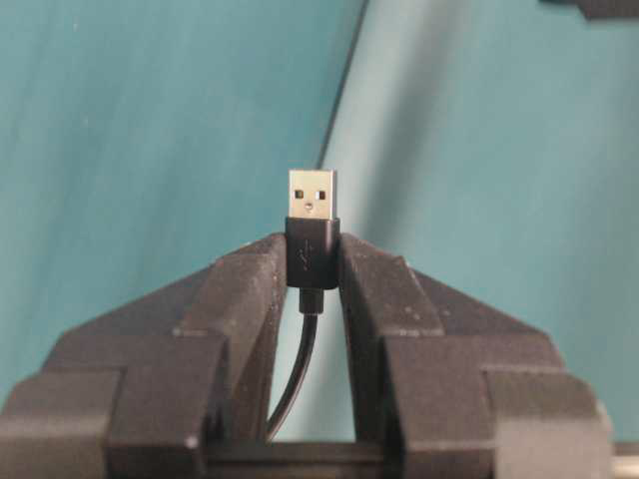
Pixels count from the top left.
1. the depth at the point at <406, 125>? Tell me briefly.
21.3 inches or so.
2. i need the depth for the point at <279, 163>
Tell me briefly.
Around 18.3 inches.
3. Could you tell me how far apart the point at <450, 233> and the point at <533, 239> really are? Tell me briefly.
Somewhere around 2.6 inches.
4. depth of the point at <450, 233>
Tell me briefly.
The point at <450, 233> sits about 21.3 inches away.
